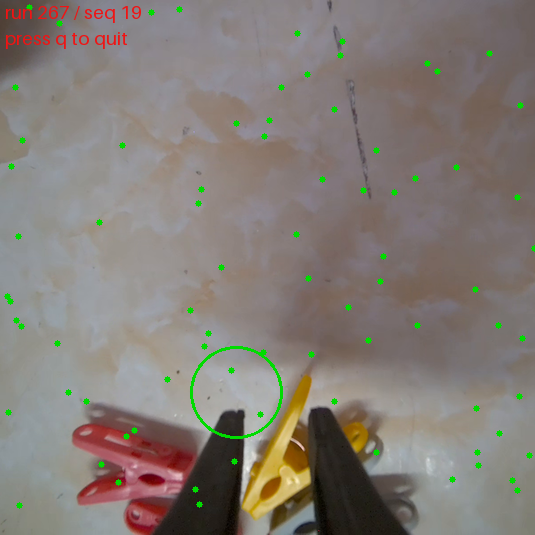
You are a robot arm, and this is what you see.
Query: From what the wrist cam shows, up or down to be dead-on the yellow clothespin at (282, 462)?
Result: down
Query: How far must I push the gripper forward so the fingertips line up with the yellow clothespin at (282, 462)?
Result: 1.1 cm
